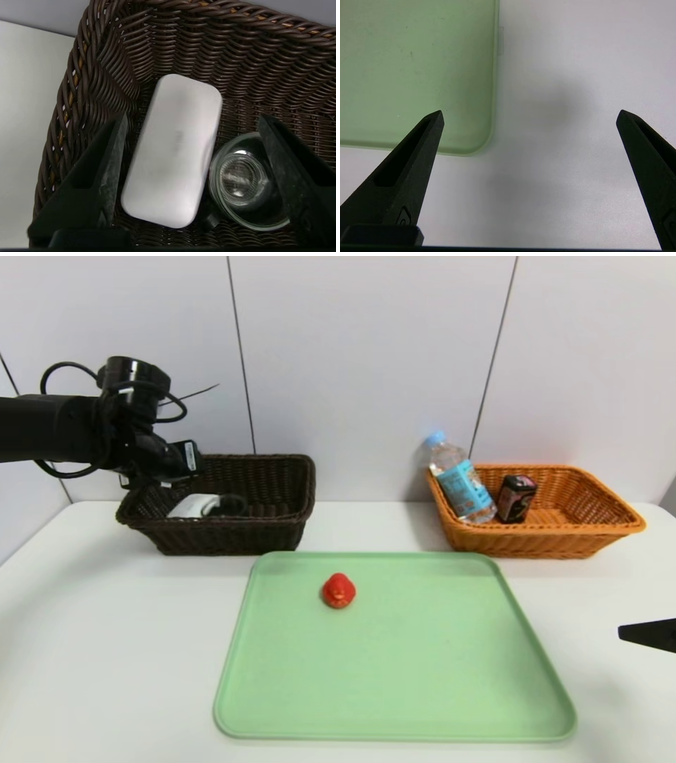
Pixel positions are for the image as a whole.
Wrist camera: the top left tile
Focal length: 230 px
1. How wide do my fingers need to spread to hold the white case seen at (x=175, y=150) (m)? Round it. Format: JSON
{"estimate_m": 0.07}
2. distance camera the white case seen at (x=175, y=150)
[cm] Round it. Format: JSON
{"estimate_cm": 20}
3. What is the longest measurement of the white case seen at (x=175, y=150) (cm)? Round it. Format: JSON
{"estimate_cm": 13}
